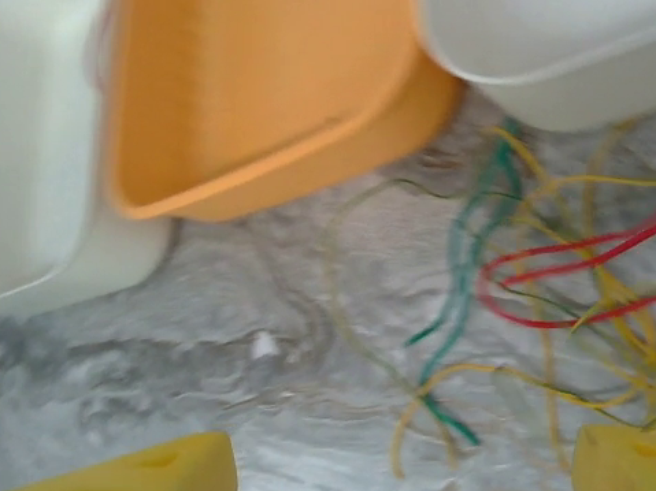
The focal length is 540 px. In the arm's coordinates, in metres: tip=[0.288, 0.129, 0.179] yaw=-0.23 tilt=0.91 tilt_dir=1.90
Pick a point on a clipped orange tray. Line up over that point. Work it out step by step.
Clipped orange tray: pixel (273, 77)
Spot straight below the gripper: (620, 425)
Gap right in the image ≈ -0.204 m
Gap up in the image ≈ 0.241 m
Image right, in the arm's axes = (cos(yaw), sin(yaw)) = (cos(-0.23), sin(-0.23)) = (0.974, -0.228)
Image up, in the arm's axes = (-sin(yaw), cos(yaw)) = (0.228, 0.974)
Move = gap right × image right + gap up × image up = -0.204 × (0.974, -0.228) + 0.241 × (0.228, 0.974) = (-0.144, 0.281) m
Goal = tip + move = (0.288, 0.129) + (-0.144, 0.281) = (0.144, 0.410) m
Distance to move = √((-0.144)² + 0.281²) = 0.316 m
Lined up already (within 0.02 m)? 0.316 ≥ 0.02, so no
